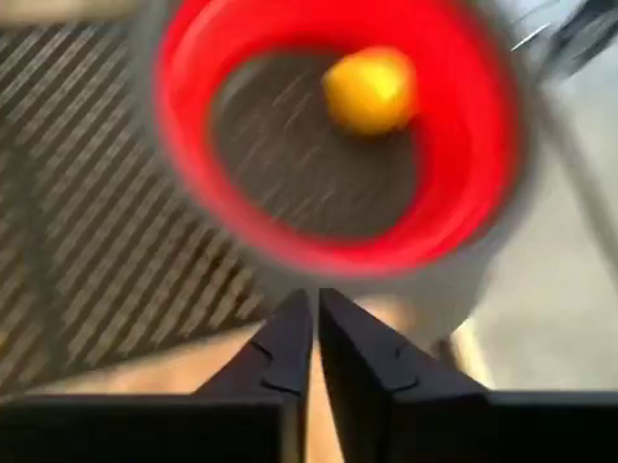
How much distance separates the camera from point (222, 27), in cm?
Roughly 22.2 centimetres from the viewpoint.
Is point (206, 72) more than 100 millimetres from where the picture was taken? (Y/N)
Y
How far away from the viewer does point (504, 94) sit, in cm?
Its depth is about 22.7 centimetres.
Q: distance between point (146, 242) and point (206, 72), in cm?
I'd say 9.8 centimetres.
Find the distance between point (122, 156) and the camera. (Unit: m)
Depth: 0.233 metres.
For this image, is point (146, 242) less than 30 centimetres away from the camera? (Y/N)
Y
